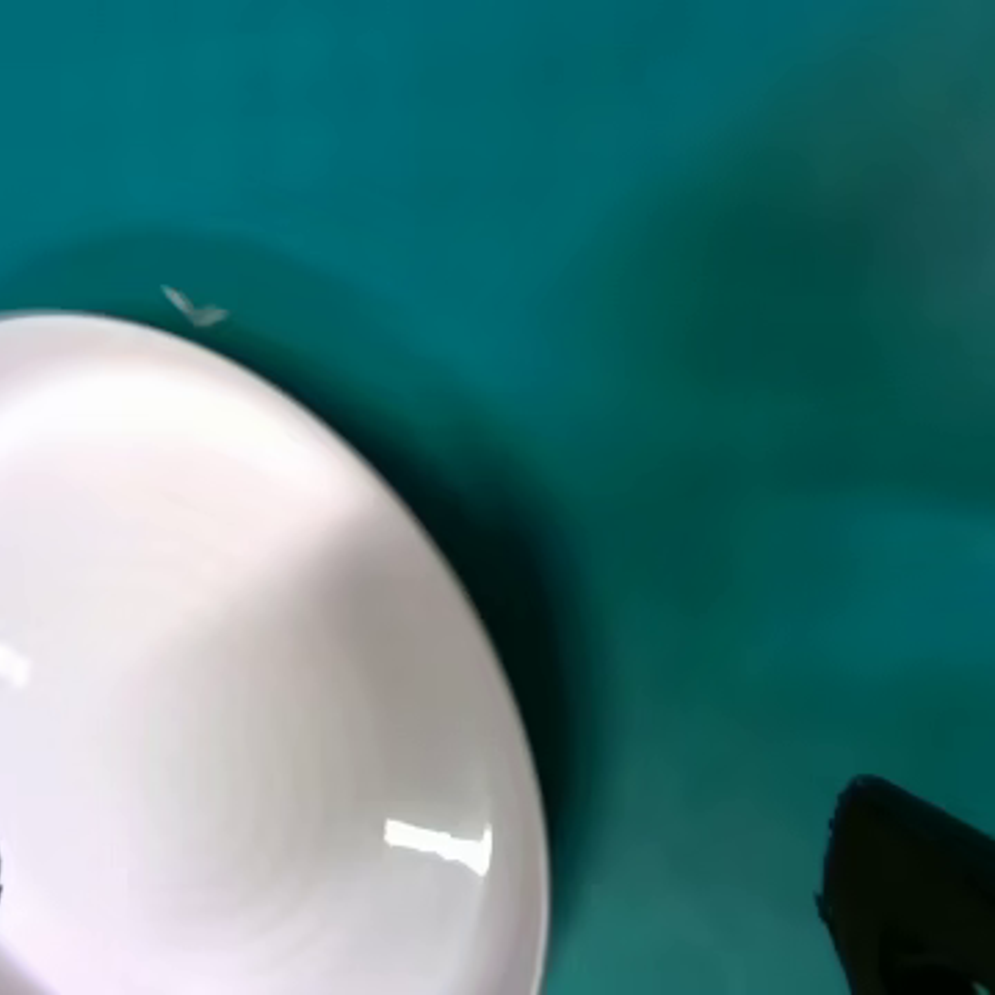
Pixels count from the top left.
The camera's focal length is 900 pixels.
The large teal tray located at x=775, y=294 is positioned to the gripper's right.
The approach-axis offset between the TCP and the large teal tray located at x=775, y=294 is 6 cm.
